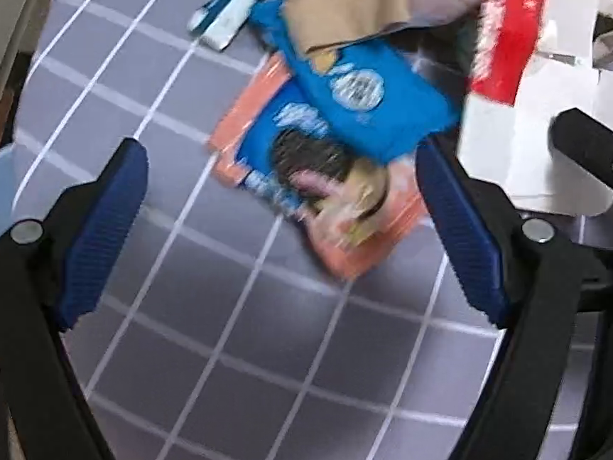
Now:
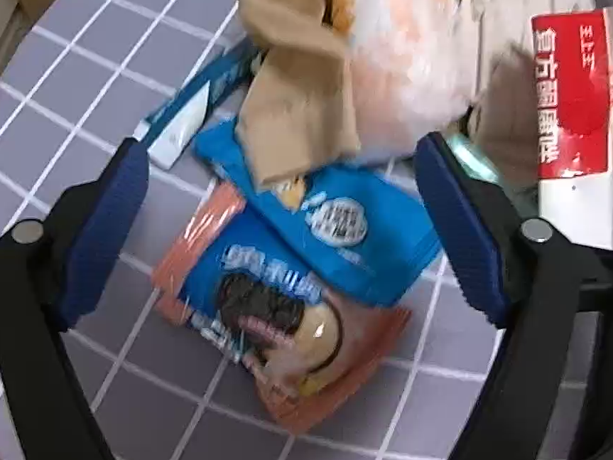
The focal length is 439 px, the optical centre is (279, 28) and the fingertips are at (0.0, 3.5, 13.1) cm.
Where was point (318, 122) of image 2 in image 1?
[364, 0]
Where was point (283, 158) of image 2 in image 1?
[328, 32]
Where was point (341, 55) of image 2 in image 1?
out of view
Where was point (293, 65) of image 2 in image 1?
out of view
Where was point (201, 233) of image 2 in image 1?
[254, 101]
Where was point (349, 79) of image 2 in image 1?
out of view
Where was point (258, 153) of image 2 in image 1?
[304, 25]
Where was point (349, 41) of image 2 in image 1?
out of view
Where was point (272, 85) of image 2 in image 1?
out of view
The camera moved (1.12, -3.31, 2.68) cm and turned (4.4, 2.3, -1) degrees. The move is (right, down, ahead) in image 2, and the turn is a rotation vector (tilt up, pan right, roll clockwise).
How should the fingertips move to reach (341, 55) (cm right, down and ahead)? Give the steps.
Match in image 1: out of view, so can't triangulate
Depth by eye ≈ 15.0 cm
Right of the camera = (x − centre x) × depth ÷ focal length = (341 − 279) × 15.0 ÷ 439 = 2.1 cm
Down from the camera = (y − centre y) × depth ÷ focal length = (55 − 28) × 15.0 ÷ 439 = 0.9 cm
From the fingertips = (right, down, depth) − fingertips = (2.1, 0.9, 15.0) − (0.0, 3.5, 13.1) = (2.1, -2.6, 1.9) cm
Is that point where the fingertips would close? no
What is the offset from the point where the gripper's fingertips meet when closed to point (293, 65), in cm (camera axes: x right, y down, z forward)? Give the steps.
Match in image 1: out of view, so can't triangulate
Depth by eye ≈ 16.7 cm
Right of the camera = (x − centre x) × depth ÷ focal length = (293 − 279) × 16.7 ÷ 439 = 0.5 cm
Down from the camera = (y − centre y) × depth ÷ focal length = (65 − 28) × 16.7 ÷ 439 = 1.4 cm
From the fingertips = (right, down, depth) − fingertips = (0.5, 1.4, 16.7) − (0.0, 3.5, 13.1) = (0.5, -2.1, 3.6) cm
Is that point where the fingertips would close? no
